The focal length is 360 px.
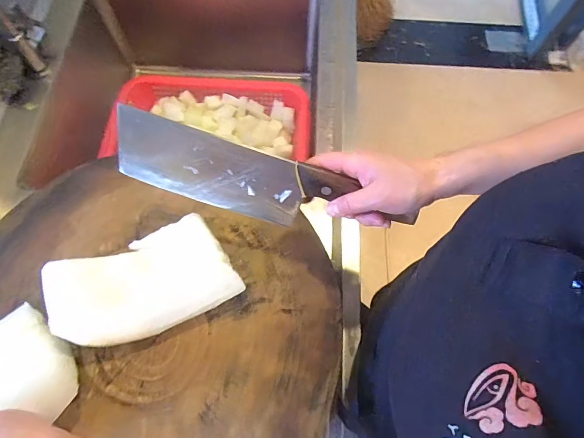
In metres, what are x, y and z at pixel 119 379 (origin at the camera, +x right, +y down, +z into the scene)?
(-0.193, 0.178, 0.404)

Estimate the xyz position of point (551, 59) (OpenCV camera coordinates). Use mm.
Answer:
(1232, -758, 1734)

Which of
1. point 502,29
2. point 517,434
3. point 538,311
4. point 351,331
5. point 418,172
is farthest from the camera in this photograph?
point 502,29

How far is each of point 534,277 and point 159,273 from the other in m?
0.357

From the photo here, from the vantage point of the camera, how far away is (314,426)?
0.385 metres

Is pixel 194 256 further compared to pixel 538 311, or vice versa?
pixel 194 256

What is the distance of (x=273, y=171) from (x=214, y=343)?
211mm

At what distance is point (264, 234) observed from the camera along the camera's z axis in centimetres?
47.0

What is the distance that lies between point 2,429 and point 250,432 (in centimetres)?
21.6

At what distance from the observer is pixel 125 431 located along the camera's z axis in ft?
1.247

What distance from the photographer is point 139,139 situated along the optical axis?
0.375m

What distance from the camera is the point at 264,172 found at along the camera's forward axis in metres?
0.377

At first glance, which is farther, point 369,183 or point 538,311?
point 369,183

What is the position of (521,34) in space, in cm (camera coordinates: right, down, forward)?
(112.2, -90.3, 178.9)

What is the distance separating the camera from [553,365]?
157 mm

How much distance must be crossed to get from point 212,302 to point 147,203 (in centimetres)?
16.8

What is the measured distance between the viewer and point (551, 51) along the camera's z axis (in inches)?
67.39

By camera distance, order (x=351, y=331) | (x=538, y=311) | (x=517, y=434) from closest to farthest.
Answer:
(x=517, y=434), (x=538, y=311), (x=351, y=331)

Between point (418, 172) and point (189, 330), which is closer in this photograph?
point (418, 172)

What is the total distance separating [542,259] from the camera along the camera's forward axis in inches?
7.01

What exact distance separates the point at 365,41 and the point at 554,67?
91.3 cm

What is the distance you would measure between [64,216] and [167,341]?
0.221 metres

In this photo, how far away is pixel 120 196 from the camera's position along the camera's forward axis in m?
0.482
